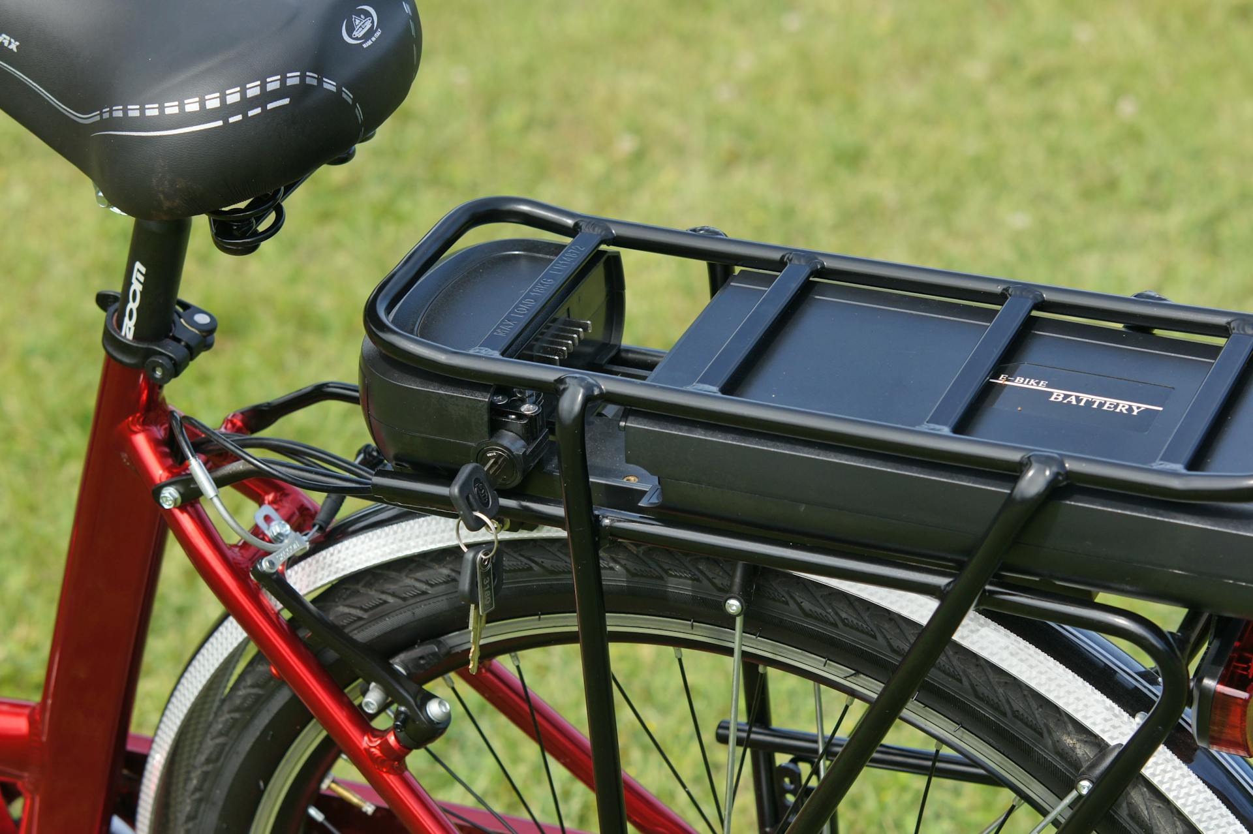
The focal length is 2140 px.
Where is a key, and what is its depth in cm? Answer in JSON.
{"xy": [480, 591], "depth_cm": 87.6}
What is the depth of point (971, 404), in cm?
86.8
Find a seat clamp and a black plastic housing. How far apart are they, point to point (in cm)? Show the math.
Seat clamp: at (163, 350), depth: about 97.5 cm
Black plastic housing: at (465, 324), depth: about 94.3 cm
Gap across the image: about 14.0 cm
Depth gap = 97.5 - 94.3 = 3.2 cm
Straight-line distance = sqrt(gap across the image^2 + depth gap^2) = sqrt(14.0^2 + 3.2^2) = 14.4 cm
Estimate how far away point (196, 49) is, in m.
0.883
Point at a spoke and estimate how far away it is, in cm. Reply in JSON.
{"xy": [698, 731], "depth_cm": 104.3}
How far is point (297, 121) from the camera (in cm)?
89.3
